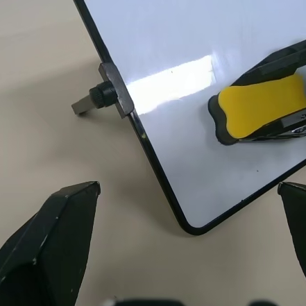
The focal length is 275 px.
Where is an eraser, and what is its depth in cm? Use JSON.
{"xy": [261, 104], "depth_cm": 17.0}
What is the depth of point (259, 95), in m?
0.171
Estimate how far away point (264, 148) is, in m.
0.194
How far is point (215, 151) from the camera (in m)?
0.180
